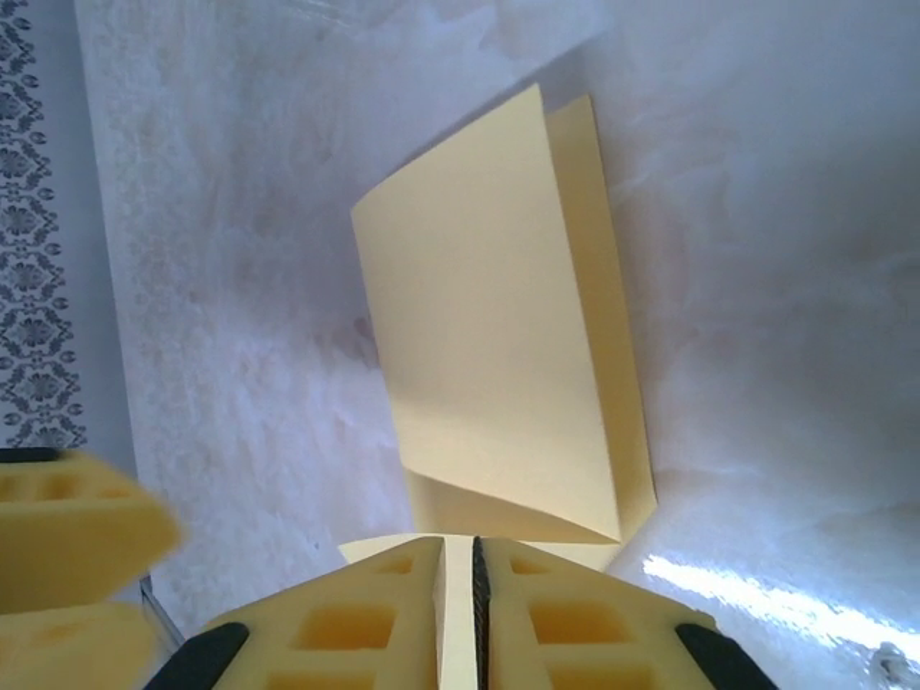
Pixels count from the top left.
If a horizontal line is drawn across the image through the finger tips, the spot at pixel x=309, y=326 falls above it.
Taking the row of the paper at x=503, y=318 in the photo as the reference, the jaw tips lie below it.
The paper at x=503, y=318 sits 2.4 in from the gripper's fingertips.
